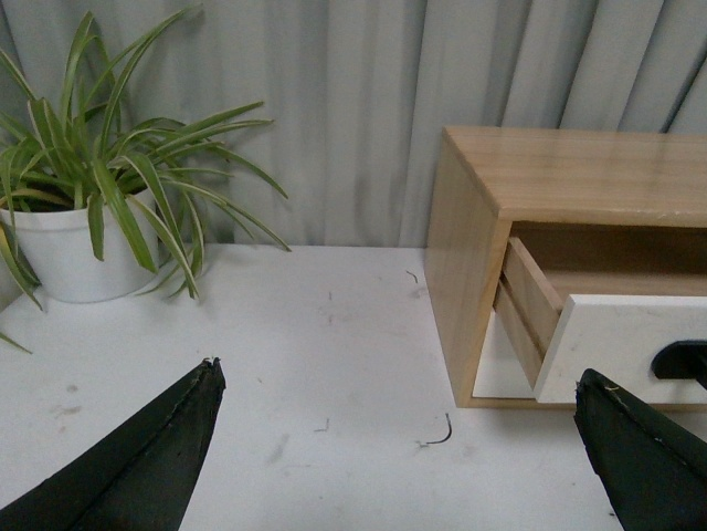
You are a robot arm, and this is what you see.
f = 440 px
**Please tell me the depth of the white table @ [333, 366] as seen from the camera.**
Estimated at 48.3 cm.

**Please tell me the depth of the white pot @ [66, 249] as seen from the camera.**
Estimated at 50.4 cm.

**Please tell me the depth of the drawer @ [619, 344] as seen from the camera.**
Estimated at 25.4 cm.

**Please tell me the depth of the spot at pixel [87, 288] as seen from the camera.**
Estimated at 54.5 cm.

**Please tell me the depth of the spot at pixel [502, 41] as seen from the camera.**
Estimated at 53.7 cm.

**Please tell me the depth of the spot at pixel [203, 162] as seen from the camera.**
Estimated at 62.7 cm.

